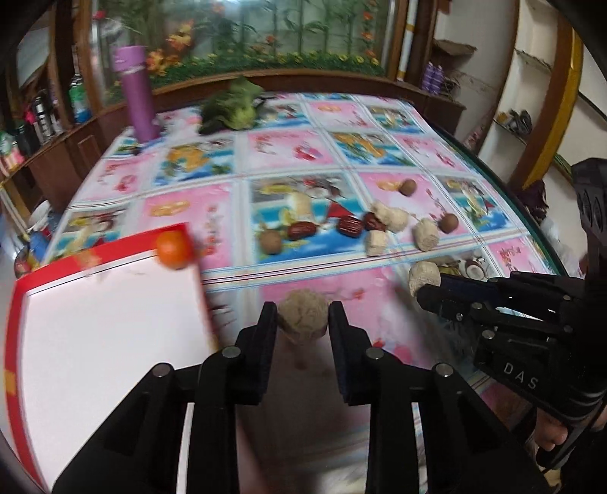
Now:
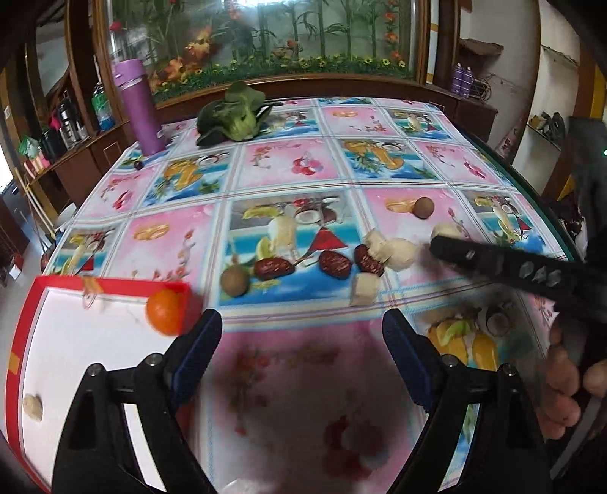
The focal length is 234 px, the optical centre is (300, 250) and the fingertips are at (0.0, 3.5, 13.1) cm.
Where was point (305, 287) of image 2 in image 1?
[328, 245]
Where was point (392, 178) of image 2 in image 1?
[379, 164]
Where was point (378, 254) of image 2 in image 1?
[384, 217]
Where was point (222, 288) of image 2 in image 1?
[258, 249]
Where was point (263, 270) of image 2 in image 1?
[295, 231]
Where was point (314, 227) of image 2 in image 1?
[325, 200]
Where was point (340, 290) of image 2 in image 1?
[356, 245]
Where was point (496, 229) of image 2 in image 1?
[466, 206]
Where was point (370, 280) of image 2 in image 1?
[381, 236]
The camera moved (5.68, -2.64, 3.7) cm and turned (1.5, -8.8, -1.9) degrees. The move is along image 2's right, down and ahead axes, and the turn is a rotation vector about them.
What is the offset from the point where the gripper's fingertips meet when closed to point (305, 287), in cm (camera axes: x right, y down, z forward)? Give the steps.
Same point in image 1: (328, 245)
Lens distortion: small
With the camera's turn undone = (328, 245) rotated by (-1.5, 8.8, 1.9) degrees = (365, 253)
Disparity in x = 365 - 305 = 60 px
Pixels from centre = 365 - 300 = 65 px
Depth = (focal length * move right - pixels from centre * move ahead) / disparity = (234 * 5.68 - 65 * 3.7) / 60 = (1329.12 - 240.5) / 60 = 1088.62 / 60 = 18.1 cm
Right of the camera = (x - centre x) * depth / focal length = (305 - 300) * 18.1 / 234 = 0.4 cm
Down from the camera = (y - centre y) * depth / focal length = (287 - 250) * 18.1 / 234 = 2.9 cm
From the fingertips = (right, down, depth) - fingertips = (0.4, 2.9, 18.1) - (0.0, 3.5, 13.1) = (0.4, -0.6, 5.0) cm
Between the fingers? no
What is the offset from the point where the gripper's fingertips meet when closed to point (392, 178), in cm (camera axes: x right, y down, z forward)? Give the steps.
Same point in image 1: (379, 164)
Lens distortion: small
With the camera's turn undone = (379, 164) rotated by (-1.5, 8.8, 1.9) degrees = (424, 169)
Disparity in x = 424 - 392 = 32 px
Pixels from centre = 424 - 300 = 124 px
Depth = (focal length * move right - pixels from centre * move ahead) / disparity = (234 * 5.68 - 124 * 3.7) / 32 = (1329.12 - 458.8) / 32 = 870.32 / 32 = 27.2 cm
Right of the camera: about 11.7 cm
Down from the camera: about -9.2 cm
From the fingertips = (right, down, depth) - fingertips = (11.7, -9.2, 27.2) - (0.0, 3.5, 13.1) = (11.7, -12.7, 14.1) cm
Between the fingers? no
